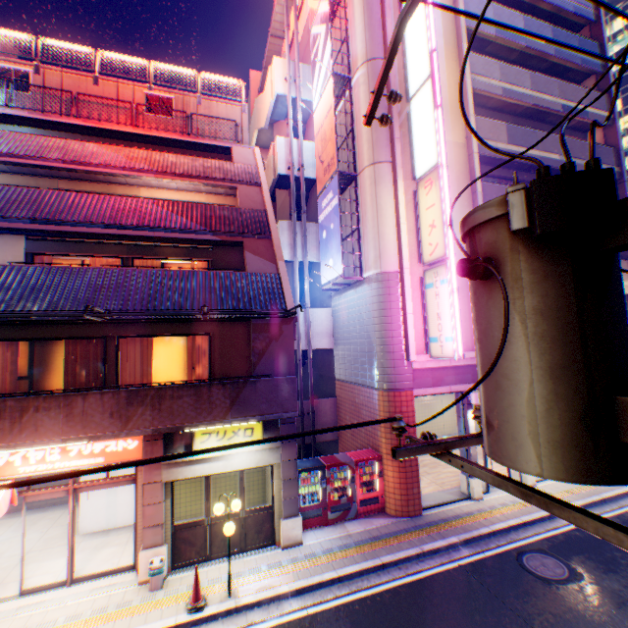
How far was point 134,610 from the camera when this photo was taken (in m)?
7.75

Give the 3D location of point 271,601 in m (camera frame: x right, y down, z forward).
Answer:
(-1.09, 7.39, 8.05)

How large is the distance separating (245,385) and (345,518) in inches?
253

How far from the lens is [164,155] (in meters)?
14.0

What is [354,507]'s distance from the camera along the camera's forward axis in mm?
11359

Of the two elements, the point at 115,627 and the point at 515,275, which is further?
the point at 115,627

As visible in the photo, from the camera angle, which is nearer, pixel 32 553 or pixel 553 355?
pixel 553 355

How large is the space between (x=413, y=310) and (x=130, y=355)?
10.1 meters

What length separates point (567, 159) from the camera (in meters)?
1.64

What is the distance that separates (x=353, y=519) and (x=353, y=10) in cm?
2090

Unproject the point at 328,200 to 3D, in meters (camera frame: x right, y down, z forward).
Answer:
(0.65, -5.20, 14.41)

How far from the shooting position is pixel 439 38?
46.7ft

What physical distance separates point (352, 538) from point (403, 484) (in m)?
2.59

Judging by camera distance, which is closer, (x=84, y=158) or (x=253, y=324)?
(x=253, y=324)

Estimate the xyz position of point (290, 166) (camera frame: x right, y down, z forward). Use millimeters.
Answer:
(-1199, -7679, 16328)

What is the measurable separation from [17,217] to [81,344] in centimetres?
449

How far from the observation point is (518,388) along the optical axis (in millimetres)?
1787

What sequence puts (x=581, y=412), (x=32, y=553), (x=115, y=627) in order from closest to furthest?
(x=581, y=412)
(x=115, y=627)
(x=32, y=553)

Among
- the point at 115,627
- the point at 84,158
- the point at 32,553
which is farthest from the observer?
the point at 84,158

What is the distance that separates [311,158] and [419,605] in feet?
60.9

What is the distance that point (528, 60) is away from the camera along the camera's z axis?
1720 cm

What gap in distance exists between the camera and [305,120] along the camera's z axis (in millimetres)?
20016

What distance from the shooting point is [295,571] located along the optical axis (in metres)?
8.87
